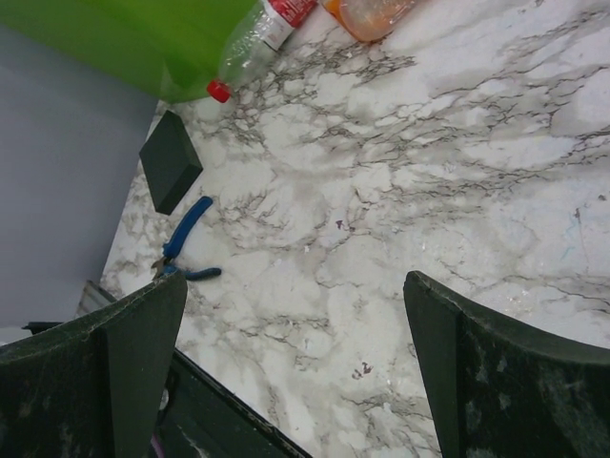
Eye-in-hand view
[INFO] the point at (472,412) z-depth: 88 millimetres
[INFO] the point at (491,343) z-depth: 78 millimetres
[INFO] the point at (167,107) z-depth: 695 millimetres
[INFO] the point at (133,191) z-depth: 703 millimetres
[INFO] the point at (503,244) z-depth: 270 millimetres
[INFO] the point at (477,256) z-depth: 280 millimetres
